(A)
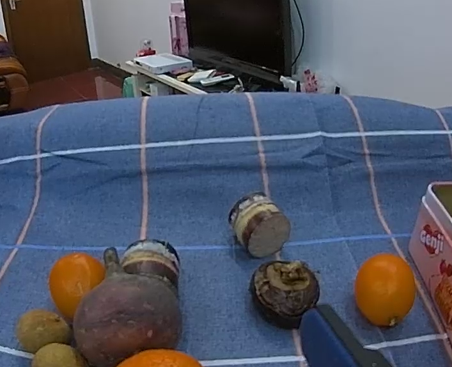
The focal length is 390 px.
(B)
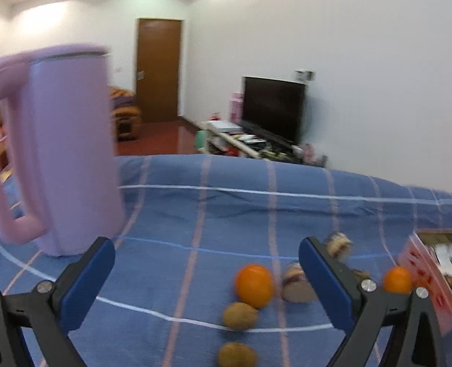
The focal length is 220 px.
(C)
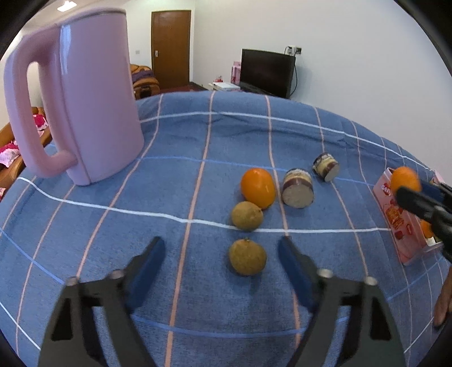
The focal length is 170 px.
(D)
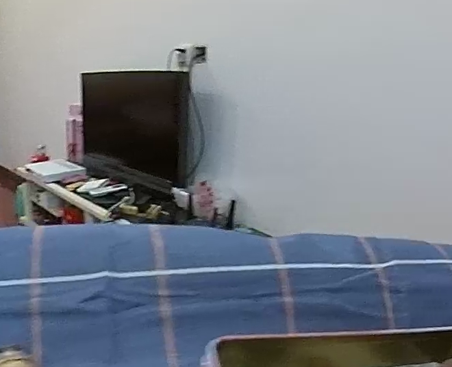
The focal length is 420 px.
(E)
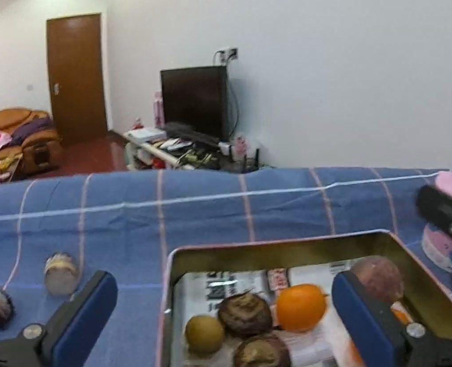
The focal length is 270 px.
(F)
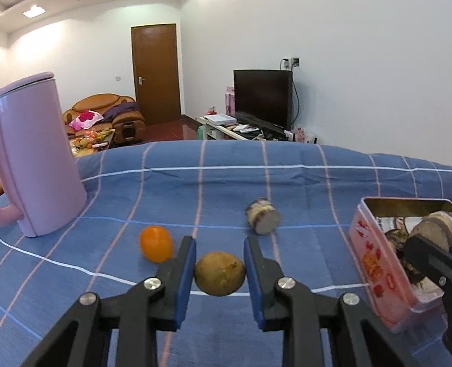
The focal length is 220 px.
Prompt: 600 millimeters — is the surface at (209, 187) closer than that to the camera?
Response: yes

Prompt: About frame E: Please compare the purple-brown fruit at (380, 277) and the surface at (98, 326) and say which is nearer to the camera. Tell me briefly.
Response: The closer one is the surface at (98, 326).

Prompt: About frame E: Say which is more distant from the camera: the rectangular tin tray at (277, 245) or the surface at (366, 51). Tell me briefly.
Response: That would be the surface at (366, 51).

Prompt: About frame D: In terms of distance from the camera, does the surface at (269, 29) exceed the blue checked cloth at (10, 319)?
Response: yes

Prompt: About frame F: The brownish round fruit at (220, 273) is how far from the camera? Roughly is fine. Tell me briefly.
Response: It's roughly 100 millimeters from the lens.

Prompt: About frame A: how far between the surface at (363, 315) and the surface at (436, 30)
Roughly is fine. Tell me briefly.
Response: About 1202 millimeters.

